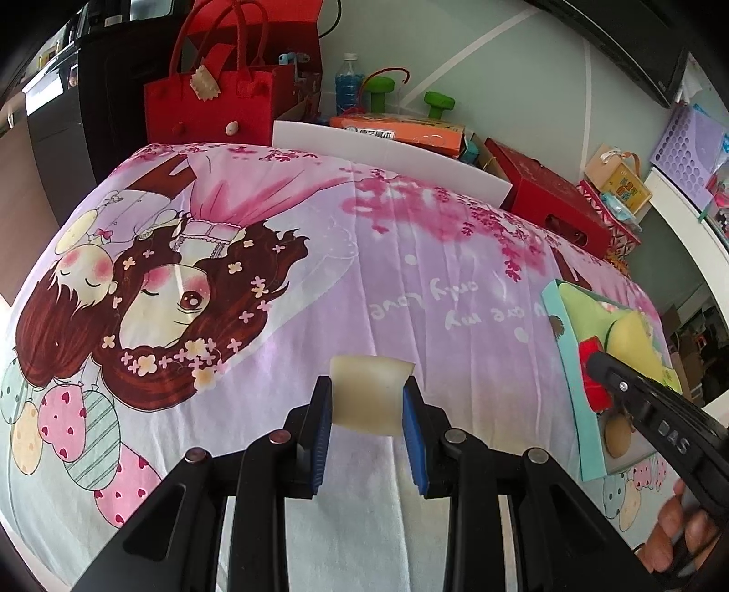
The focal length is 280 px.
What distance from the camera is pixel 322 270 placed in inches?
9.13

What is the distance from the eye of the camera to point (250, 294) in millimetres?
202

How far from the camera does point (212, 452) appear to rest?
13.4cm

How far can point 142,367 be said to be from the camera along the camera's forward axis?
5.77 inches

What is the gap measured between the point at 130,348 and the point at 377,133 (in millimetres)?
452

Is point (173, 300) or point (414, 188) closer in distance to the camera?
point (173, 300)

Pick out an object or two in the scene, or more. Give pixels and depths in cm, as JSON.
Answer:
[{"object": "pale cream tape roll", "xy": [370, 395], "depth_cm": 11.4}, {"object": "tray", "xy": [553, 313], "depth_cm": 26.6}, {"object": "blue-filled bottle", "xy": [348, 87], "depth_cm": 47.5}, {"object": "cartoon-print cloth", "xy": [283, 255], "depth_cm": 23.2}, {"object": "red felt bag", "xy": [209, 105], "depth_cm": 32.4}, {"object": "orange box", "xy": [396, 129], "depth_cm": 38.9}]

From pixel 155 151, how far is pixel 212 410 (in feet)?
1.337

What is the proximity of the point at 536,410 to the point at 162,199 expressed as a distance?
43.1 centimetres

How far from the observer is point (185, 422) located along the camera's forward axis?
138 millimetres

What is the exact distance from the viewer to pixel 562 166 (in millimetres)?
582

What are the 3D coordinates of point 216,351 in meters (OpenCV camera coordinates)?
(-0.100, 0.026, 0.171)

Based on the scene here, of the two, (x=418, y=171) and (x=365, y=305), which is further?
(x=418, y=171)

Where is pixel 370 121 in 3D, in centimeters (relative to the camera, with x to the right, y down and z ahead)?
(1.2, -32.8, 39.9)

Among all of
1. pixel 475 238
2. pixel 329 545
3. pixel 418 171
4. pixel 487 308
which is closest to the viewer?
pixel 329 545

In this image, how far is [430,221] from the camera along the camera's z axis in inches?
12.48

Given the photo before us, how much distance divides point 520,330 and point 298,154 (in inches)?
14.55

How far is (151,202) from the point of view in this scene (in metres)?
0.226
